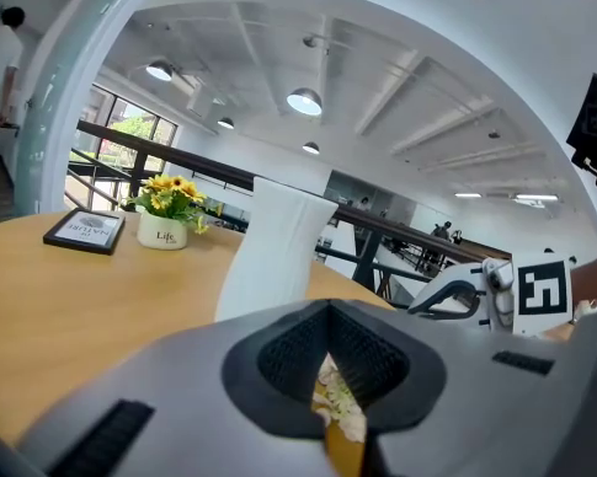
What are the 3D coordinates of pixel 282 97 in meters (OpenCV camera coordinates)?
(-0.537, -3.733, 4.147)

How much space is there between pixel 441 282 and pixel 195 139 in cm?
681.6

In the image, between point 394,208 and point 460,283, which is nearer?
point 460,283

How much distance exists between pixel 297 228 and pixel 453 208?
7.61 metres

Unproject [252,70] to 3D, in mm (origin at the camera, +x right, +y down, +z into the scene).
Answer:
(-1139, -3615, 3101)

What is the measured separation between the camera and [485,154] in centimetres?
259.4

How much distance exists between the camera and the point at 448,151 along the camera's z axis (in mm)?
3458

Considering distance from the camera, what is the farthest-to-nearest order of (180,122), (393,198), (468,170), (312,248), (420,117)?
1. (393,198)
2. (180,122)
3. (468,170)
4. (420,117)
5. (312,248)

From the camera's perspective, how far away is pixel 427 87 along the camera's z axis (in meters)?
2.09

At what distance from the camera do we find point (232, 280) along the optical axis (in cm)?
15.8

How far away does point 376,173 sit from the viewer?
533.8 cm

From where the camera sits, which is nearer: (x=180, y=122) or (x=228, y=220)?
(x=228, y=220)

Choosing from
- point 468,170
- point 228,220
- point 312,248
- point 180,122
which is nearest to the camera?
point 312,248

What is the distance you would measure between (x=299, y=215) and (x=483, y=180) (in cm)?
647.0

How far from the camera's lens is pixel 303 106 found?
2055 mm

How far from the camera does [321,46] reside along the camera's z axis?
186.9 centimetres

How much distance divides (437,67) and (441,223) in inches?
206.24

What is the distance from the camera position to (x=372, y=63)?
6.998 ft

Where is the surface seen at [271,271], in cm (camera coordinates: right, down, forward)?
(-2.1, 2.6, 14.8)

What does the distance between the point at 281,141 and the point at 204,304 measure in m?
5.94

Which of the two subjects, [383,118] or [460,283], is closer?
[460,283]

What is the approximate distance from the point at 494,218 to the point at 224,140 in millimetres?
8877

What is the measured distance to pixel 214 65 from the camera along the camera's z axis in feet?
9.95
